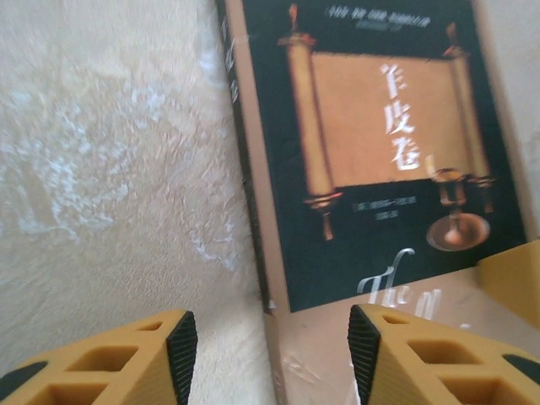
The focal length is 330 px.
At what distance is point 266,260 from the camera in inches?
4.78

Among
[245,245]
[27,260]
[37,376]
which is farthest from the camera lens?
[245,245]

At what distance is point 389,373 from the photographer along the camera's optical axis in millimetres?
65

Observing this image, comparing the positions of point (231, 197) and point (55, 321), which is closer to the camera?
point (55, 321)

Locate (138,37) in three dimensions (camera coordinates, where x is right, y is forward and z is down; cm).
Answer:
(-5.0, 12.8, -6.4)

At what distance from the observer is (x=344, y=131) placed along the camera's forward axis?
0.452 feet

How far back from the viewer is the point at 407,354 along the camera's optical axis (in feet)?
0.210

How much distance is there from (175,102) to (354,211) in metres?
0.084

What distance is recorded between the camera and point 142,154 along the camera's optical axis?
0.121m

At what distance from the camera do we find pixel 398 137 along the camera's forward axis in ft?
0.482

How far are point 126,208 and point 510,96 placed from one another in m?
0.240

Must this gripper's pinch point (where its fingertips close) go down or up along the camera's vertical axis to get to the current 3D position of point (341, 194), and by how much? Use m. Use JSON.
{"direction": "up", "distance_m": 0.037}

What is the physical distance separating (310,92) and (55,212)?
0.104m

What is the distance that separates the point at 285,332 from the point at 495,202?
12.3 centimetres

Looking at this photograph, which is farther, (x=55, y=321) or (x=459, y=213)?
(x=459, y=213)

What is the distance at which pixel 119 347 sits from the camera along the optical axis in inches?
2.80

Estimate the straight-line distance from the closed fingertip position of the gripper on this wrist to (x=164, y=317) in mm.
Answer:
29

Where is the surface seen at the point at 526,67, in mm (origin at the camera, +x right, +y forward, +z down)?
(180, 225, -92)

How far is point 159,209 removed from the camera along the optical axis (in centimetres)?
12.0

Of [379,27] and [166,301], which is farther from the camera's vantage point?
[379,27]

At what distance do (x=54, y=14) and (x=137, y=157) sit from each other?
0.060 m

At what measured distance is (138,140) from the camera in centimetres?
12.1

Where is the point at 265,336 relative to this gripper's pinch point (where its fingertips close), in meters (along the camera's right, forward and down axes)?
(-0.001, 0.032, 0.018)

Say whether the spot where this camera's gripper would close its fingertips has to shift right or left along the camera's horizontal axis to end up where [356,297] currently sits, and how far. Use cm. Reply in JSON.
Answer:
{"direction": "right", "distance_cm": 3.4}

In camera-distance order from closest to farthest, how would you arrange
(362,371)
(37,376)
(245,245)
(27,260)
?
1. (37,376)
2. (362,371)
3. (27,260)
4. (245,245)

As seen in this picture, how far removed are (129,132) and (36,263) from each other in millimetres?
53

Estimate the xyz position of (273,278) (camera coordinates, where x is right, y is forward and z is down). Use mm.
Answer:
(3, 121, 29)
